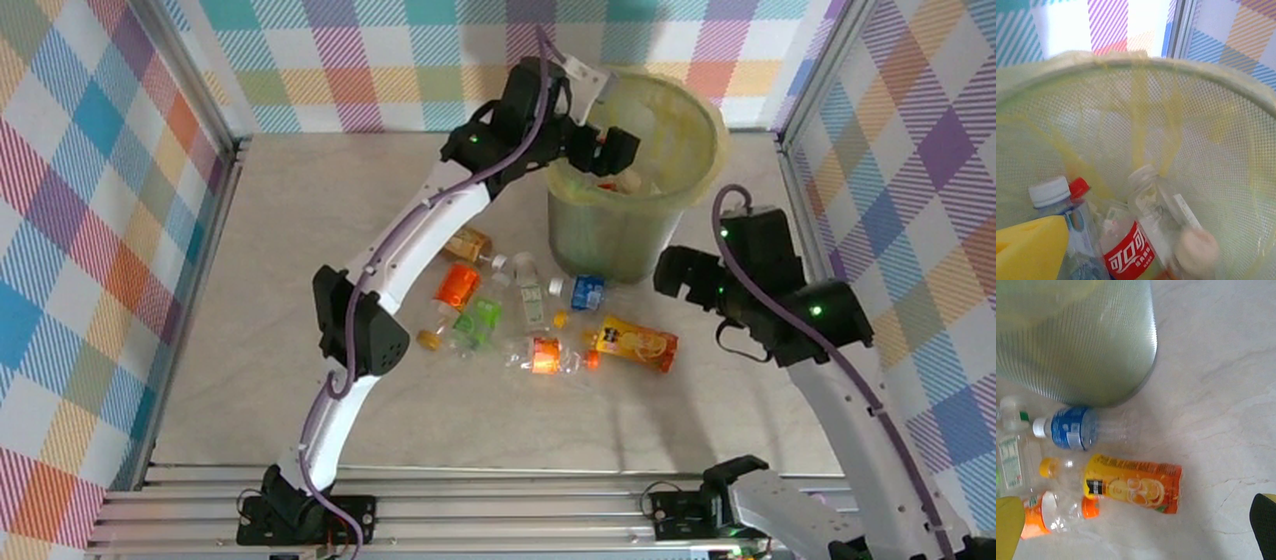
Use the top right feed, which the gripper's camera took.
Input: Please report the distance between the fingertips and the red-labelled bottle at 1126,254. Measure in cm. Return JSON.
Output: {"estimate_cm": 18.6}
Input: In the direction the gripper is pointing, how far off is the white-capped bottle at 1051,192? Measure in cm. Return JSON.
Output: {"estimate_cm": 9.4}
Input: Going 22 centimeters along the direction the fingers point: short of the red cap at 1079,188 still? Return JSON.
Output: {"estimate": false}
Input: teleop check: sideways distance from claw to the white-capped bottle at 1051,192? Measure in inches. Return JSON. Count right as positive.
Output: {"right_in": -4.2}
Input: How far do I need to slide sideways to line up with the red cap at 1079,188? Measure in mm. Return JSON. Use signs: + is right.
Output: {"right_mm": -102}
